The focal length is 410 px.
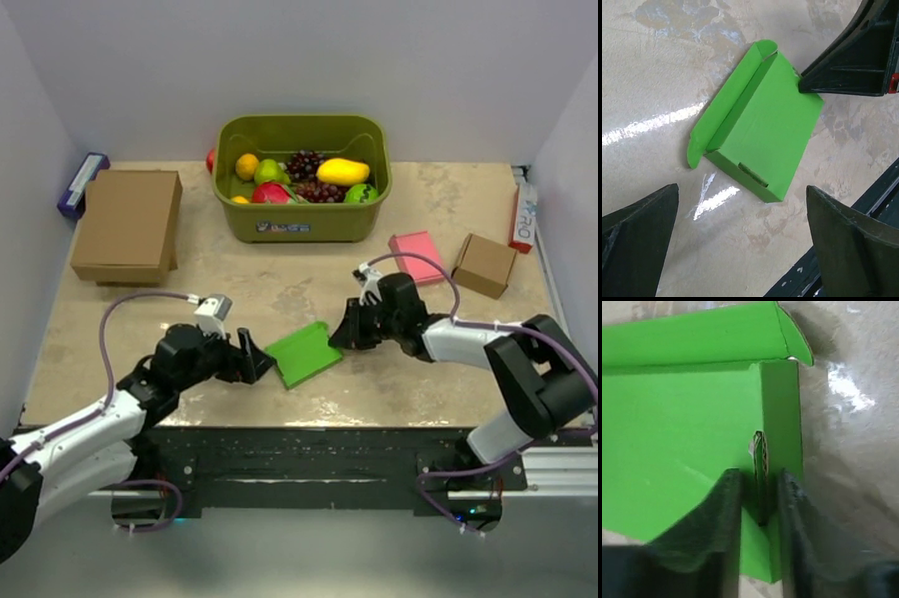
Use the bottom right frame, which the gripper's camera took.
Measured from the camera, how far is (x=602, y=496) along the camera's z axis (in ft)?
0.673

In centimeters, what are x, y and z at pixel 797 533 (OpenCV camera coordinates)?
(1.0, 1.8, 8.8)

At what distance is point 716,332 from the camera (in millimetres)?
163

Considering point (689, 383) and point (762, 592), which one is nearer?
point (689, 383)

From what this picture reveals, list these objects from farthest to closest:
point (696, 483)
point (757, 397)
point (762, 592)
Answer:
1. point (762, 592)
2. point (696, 483)
3. point (757, 397)

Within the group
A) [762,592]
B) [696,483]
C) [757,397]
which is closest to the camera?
[757,397]

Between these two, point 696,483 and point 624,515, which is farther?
point 624,515

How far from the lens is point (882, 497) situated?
0.144 metres

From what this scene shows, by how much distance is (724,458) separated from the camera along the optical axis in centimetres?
14.9

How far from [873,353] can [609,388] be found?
115mm

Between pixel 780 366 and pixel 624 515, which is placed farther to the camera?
pixel 624 515

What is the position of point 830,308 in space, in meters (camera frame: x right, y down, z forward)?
(0.028, -0.050, 0.142)

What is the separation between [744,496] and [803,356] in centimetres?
5.4

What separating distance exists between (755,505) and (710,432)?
3.1cm

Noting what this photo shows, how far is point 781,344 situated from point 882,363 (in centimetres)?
3.7

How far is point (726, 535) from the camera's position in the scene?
0.087 metres

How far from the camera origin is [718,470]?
15.2 cm

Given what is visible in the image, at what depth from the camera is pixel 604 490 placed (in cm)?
20.3

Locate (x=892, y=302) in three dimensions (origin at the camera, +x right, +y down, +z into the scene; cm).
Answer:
(4.6, -4.7, 12.8)

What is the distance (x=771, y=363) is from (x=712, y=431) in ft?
0.109

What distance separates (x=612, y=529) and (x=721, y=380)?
106 millimetres

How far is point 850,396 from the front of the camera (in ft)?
0.472

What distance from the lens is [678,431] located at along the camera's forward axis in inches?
6.36
